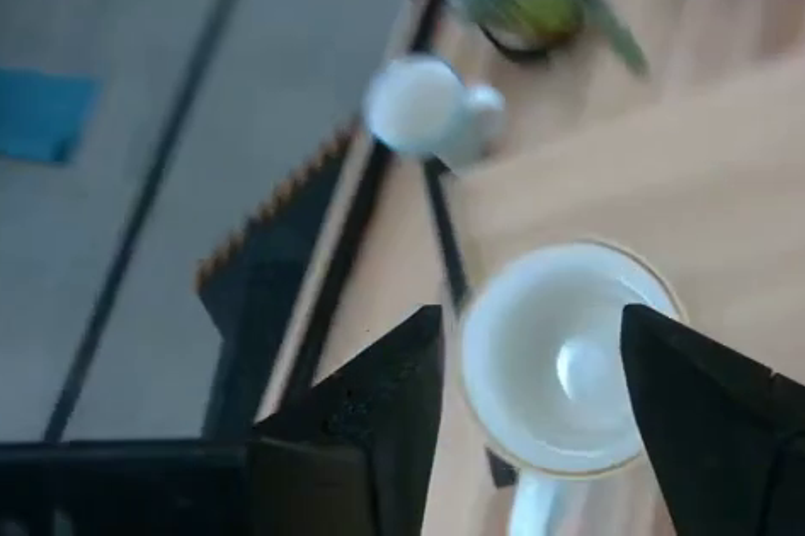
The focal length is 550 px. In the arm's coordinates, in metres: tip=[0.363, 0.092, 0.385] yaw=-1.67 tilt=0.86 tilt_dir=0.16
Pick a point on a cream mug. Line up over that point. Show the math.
Cream mug: at (543, 376)
Where the gripper would land: (598, 416)
Offset right in the image ~ -0.019 m
Offset up in the image ~ 0.015 m
Image right, in the arm's axes = (cos(yaw), sin(yaw)) = (cos(-1.67), sin(-1.67)) = (-0.099, -0.995)
Image up, in the arm's axes = (-sin(yaw), cos(yaw)) = (0.995, -0.099)
Move = offset right * image right + offset up * image up = -0.019 * (-0.099, -0.995) + 0.015 * (0.995, -0.099) = (0.017, 0.017) m
New position = tip + move = (0.363, 0.092) + (0.017, 0.017) = (0.380, 0.109) m
Length of the move = sqrt(0.017**2 + 0.017**2) = 0.024 m
Lined up before moving (within 0.02 m)? 0.024 >= 0.02, so no
